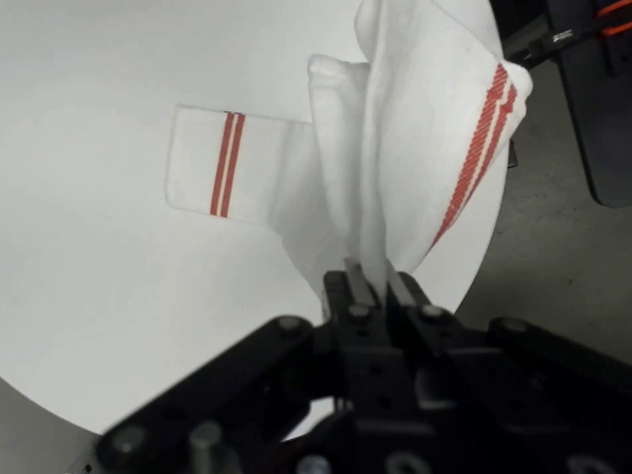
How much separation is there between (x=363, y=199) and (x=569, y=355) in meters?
0.083

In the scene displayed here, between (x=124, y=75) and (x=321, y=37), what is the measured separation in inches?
10.55

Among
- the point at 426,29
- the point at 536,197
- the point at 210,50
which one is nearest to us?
the point at 426,29

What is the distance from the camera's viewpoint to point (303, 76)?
611 mm

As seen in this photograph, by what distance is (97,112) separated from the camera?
2.119ft

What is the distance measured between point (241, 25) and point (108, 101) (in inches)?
8.18

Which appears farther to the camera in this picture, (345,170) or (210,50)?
(210,50)

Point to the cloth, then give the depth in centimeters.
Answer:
(414,118), 17.8 centimeters

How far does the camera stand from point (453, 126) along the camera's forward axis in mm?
181

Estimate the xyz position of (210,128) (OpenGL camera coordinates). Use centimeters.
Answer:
(-14.0, 14.4, -63.3)

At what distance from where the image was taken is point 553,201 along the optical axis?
51.74 inches

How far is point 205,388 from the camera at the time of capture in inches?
3.83

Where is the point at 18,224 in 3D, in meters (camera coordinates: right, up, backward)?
(-0.444, 0.018, -0.689)

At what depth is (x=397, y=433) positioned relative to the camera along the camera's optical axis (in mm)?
81

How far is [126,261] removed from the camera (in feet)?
2.235

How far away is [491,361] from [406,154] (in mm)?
94

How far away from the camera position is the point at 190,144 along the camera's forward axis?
25.18 inches

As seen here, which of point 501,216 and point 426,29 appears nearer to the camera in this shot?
point 426,29
